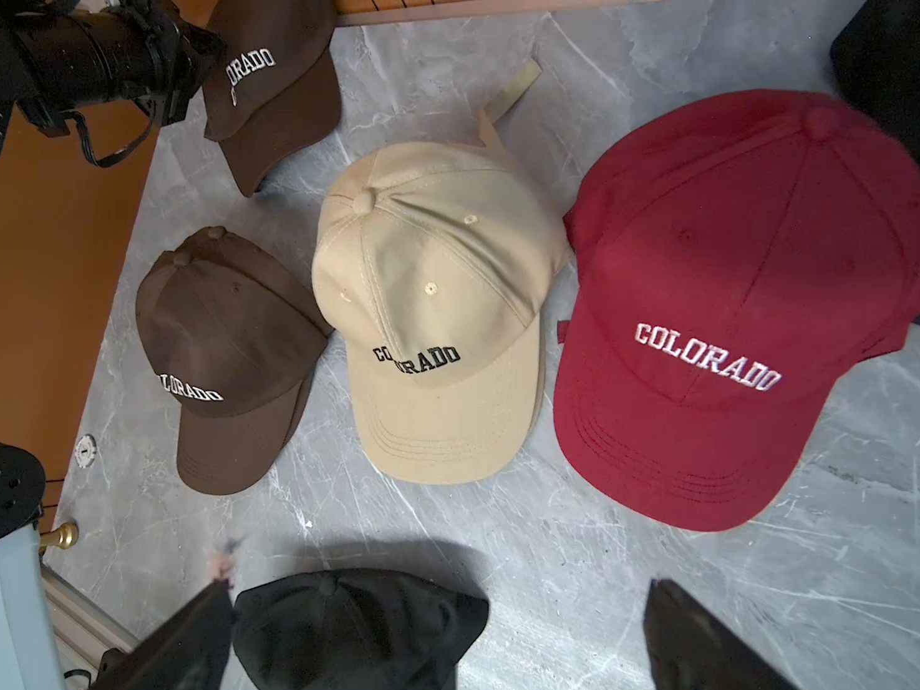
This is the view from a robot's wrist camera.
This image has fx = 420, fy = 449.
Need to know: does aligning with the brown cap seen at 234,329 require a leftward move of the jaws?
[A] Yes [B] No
[A] Yes
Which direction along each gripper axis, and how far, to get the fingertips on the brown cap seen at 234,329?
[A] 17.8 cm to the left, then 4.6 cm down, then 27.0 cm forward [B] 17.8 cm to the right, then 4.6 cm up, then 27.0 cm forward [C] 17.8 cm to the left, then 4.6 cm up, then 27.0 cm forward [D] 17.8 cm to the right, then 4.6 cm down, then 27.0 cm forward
[A] 17.8 cm to the left, then 4.6 cm down, then 27.0 cm forward
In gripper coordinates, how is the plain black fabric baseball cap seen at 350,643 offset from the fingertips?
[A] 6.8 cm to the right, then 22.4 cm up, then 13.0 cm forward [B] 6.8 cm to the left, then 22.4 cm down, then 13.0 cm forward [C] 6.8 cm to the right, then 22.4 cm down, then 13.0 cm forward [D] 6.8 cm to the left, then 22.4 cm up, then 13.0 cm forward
[B] 6.8 cm to the left, then 22.4 cm down, then 13.0 cm forward
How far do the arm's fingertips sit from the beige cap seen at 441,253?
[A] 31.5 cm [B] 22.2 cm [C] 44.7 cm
[B] 22.2 cm
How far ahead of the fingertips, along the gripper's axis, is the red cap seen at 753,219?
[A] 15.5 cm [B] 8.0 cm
[A] 15.5 cm
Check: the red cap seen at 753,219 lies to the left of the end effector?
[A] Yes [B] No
[B] No
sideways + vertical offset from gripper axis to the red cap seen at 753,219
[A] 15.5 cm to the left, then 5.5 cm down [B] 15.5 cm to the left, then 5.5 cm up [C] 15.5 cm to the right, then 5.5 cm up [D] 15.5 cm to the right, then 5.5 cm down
[C] 15.5 cm to the right, then 5.5 cm up
